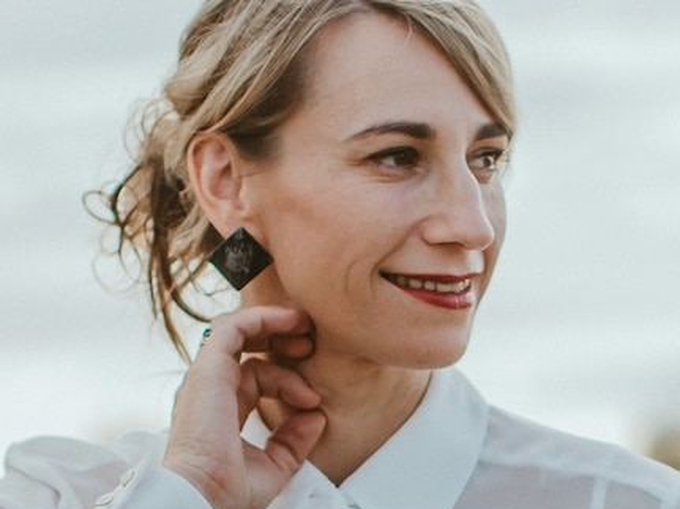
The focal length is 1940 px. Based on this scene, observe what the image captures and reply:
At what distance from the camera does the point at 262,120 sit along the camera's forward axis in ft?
9.97

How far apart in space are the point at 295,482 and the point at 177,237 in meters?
0.62

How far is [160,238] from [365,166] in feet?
2.47

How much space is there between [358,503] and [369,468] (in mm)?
61

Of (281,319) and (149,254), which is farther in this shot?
(149,254)

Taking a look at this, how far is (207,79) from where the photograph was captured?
3202mm

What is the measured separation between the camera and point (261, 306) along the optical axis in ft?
10.1

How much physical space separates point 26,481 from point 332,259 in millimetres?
646

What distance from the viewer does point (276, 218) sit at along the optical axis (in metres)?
3.02

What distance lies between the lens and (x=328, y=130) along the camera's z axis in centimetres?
294

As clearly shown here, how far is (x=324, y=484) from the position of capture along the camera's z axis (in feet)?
9.95

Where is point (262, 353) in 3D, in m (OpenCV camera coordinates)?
(-0.12, 0.16, 3.11)

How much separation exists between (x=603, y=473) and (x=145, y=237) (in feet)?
3.53

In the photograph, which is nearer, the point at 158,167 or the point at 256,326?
the point at 256,326

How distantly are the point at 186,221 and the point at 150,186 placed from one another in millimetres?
167

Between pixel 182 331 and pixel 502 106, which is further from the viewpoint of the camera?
pixel 182 331

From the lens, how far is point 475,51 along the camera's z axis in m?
2.97

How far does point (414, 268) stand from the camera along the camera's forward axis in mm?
2868

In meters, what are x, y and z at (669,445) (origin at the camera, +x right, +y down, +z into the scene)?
(6.20, 3.59, 36.35)

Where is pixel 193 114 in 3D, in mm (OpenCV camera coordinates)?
(-245, -234, 3253)

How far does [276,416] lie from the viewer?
313 cm
